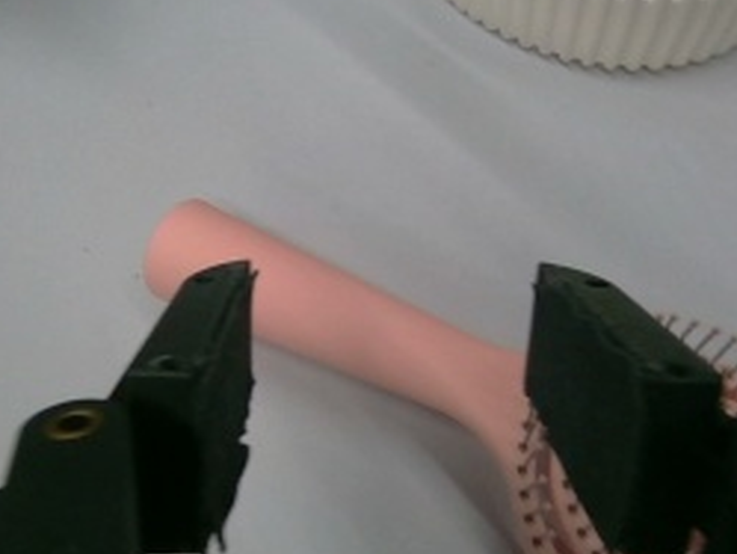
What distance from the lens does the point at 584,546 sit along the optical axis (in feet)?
0.452

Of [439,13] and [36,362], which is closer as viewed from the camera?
[36,362]

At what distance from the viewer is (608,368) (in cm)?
7.8

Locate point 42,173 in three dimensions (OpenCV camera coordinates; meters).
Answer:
(-0.117, -0.037, 0.223)

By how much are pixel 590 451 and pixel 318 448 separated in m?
0.098

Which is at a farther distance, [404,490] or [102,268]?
[102,268]

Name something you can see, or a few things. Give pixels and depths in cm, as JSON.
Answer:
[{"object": "handle", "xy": [338, 309], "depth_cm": 16.1}]

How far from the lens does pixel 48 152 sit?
8.94 inches

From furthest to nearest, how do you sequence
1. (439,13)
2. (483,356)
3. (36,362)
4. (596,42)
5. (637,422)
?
(439,13) > (596,42) > (36,362) > (483,356) > (637,422)

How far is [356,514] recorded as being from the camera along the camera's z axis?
0.161m

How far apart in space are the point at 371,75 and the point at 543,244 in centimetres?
8.9

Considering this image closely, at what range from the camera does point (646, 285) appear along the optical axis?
18.4 cm

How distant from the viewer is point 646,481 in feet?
0.240

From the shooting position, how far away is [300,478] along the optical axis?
0.544 ft

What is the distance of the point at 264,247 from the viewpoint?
0.170 meters

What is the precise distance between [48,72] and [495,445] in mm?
221

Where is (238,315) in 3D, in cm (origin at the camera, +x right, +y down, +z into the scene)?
(-1.8, 0.5, 8.8)

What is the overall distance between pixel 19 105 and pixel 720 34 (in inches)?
9.82
